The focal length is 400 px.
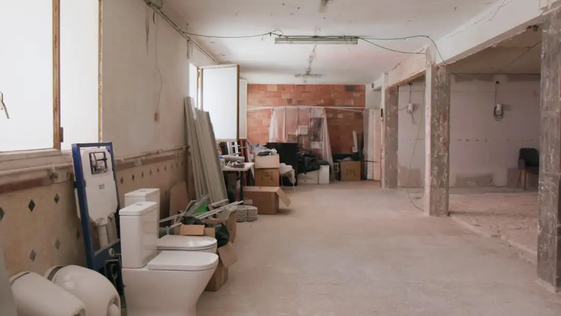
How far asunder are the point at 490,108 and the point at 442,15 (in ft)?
16.5

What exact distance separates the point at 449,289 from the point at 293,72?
20.2 feet

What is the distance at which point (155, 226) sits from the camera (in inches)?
104

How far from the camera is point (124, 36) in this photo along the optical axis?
3252mm

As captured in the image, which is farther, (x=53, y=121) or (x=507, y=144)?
(x=507, y=144)

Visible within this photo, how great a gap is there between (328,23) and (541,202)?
2.88m

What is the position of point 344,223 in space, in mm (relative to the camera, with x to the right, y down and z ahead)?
(846, 854, 5237)

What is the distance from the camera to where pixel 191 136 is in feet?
16.2

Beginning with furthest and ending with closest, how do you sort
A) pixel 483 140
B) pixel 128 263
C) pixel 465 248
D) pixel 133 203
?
pixel 483 140
pixel 465 248
pixel 133 203
pixel 128 263

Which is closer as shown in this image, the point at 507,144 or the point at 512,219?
the point at 512,219

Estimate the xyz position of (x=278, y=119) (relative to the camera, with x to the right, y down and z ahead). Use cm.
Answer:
(-4, -98, 989)

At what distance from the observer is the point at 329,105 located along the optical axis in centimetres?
1008

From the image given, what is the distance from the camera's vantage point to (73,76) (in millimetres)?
2869

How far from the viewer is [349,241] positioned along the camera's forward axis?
4.33 meters

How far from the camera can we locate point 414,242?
4.32 meters

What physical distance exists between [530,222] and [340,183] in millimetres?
4490

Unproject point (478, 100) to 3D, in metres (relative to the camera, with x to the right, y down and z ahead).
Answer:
(4.26, -1.24, 8.50)

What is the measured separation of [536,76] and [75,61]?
9005 mm

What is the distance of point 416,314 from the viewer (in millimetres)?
2602

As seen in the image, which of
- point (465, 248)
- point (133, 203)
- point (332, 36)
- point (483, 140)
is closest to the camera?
point (133, 203)

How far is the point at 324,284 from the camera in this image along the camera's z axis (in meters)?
3.10

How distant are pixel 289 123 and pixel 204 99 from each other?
3936mm

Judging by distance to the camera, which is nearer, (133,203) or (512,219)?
(133,203)
